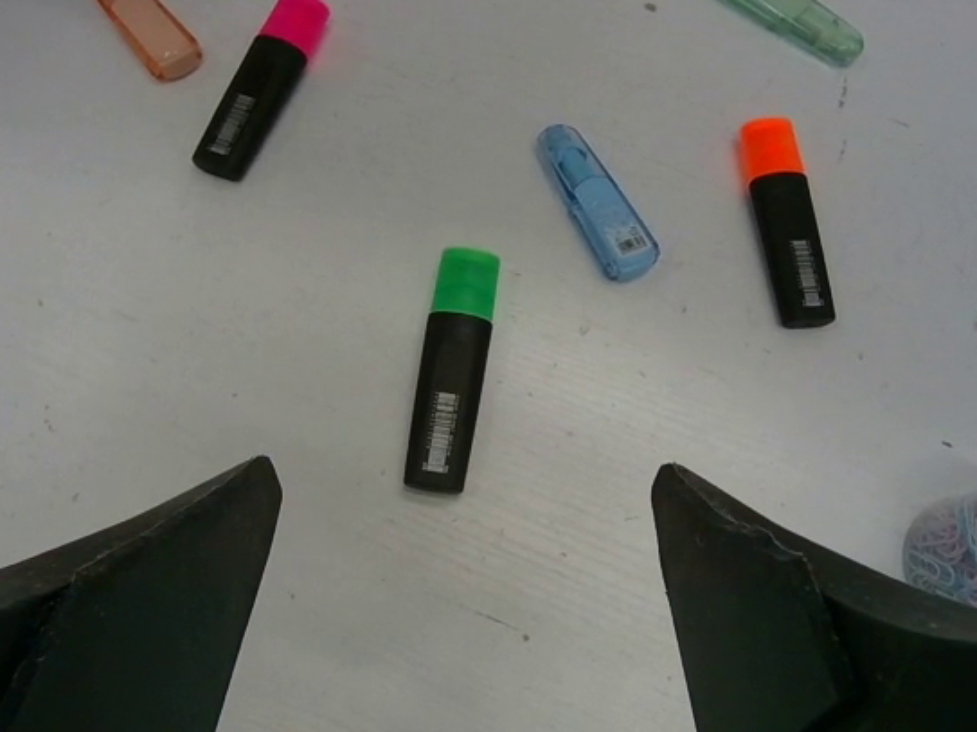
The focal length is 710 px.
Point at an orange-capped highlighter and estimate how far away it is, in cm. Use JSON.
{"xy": [770, 166], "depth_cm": 32.8}
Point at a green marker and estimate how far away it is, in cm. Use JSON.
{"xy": [459, 330], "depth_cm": 29.0}
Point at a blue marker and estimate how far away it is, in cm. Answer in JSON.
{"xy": [623, 243], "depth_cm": 31.1}
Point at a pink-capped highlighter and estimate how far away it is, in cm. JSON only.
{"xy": [267, 78], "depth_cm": 32.9}
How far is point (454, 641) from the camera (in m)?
0.27
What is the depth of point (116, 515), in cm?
27.4
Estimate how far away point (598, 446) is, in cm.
29.4
